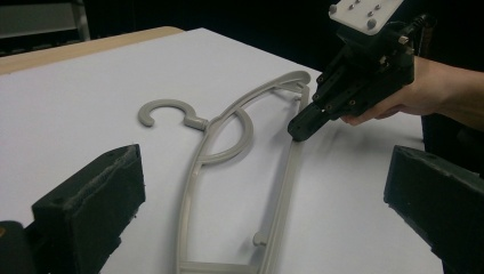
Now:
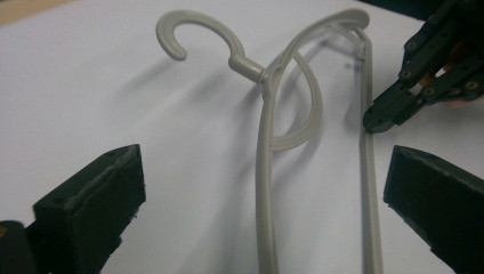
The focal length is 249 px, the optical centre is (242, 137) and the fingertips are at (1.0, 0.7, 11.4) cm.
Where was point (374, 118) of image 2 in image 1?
[294, 125]
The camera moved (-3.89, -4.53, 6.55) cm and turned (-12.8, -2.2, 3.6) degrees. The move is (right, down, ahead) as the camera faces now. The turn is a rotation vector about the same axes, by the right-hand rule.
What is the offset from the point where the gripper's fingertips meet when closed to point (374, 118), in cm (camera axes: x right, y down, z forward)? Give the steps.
In image 1: (294, 125)
Lens distortion: small
Without the rotation = (294, 125) rotated by (12.8, 2.2, -3.6) degrees = (304, 64)
Disparity in x = 304 − 374 = -70 px
Pixels from centre = 304 − 242 = 62 px
Depth = (focal length × move right − pixels from centre × move ahead) / disparity = (249 × (-3.89) − 62 × 6.55) / (-70) = (-968.61 − 406.1) / (-70) = -1374.71 / (-70) = 19.6 cm
Right of the camera ≈ 10.5 cm
Down from the camera ≈ -1.5 cm
From the fingertips = (right, down, depth) − fingertips = (10.5, -1.5, 19.6) − (1.0, 0.7, 11.4) = (9.5, -2.2, 8.2) cm
Would the fingertips close on that exact spot? no
